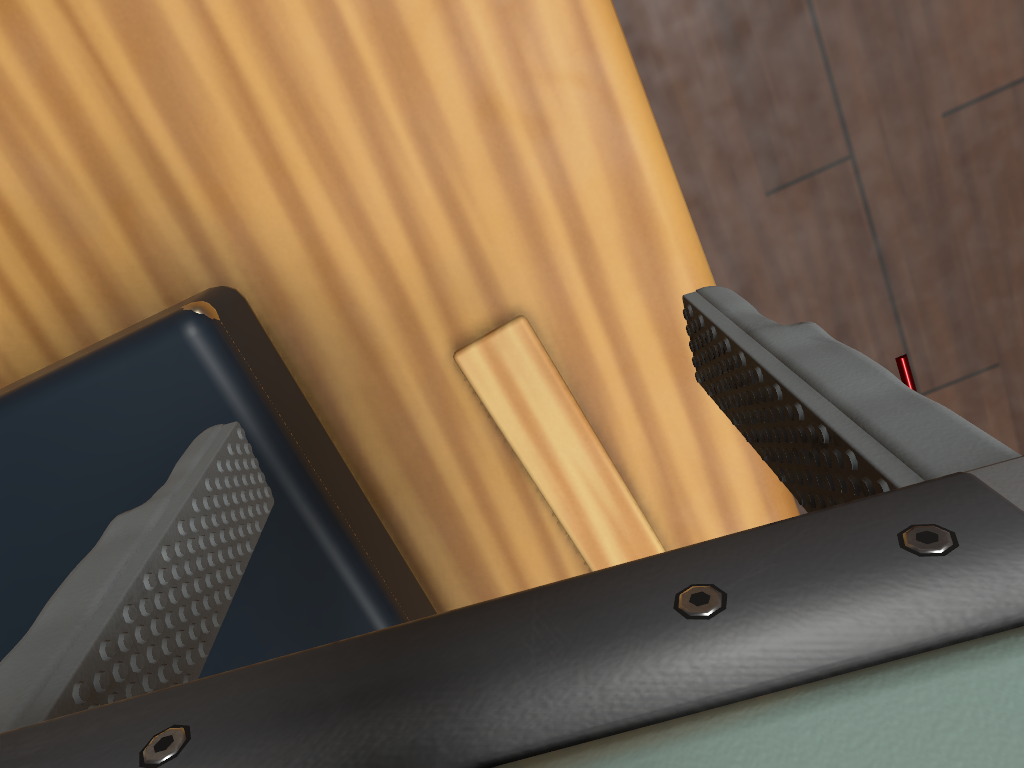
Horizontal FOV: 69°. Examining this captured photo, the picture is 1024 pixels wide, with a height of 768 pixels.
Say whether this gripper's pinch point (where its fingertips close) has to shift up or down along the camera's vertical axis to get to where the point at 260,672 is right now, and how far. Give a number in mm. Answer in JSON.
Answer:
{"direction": "down", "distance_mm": 24}

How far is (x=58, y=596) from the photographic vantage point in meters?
0.12

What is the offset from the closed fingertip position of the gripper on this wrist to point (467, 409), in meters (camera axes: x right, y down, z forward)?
(-0.011, 0.008, 0.168)

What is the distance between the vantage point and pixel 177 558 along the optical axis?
13.8 centimetres

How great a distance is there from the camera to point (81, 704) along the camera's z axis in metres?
0.10

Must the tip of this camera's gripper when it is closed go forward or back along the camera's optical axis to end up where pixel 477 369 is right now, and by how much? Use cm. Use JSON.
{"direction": "forward", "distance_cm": 15.2}

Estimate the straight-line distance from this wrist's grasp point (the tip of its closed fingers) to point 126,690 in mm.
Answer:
97

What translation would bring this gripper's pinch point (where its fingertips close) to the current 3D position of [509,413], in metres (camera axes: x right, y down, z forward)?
(0.009, 0.009, 0.160)

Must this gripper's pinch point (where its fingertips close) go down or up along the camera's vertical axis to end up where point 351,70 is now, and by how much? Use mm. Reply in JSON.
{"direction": "up", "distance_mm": 129}

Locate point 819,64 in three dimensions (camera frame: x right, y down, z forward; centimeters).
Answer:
(41.9, -43.5, 102.1)

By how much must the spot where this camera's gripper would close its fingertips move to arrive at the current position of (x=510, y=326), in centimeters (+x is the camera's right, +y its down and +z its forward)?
(0.9, -3.0, 14.6)

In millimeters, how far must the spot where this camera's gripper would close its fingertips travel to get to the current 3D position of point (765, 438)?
73

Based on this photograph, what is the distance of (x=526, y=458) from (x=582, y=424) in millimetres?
31

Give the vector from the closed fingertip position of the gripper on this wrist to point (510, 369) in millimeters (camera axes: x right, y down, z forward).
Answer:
(9, -11, 153)

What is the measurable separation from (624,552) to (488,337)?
131mm

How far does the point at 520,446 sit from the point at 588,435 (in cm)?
3.2

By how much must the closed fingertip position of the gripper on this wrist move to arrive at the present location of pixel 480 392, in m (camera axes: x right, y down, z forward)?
(-0.004, 0.000, 0.157)

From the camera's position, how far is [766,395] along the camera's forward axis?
0.13 metres

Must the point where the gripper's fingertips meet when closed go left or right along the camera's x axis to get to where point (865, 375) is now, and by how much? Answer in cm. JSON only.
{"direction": "right", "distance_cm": 6.6}

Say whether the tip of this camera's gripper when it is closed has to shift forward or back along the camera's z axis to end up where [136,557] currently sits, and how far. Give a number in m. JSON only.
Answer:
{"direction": "back", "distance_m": 0.056}
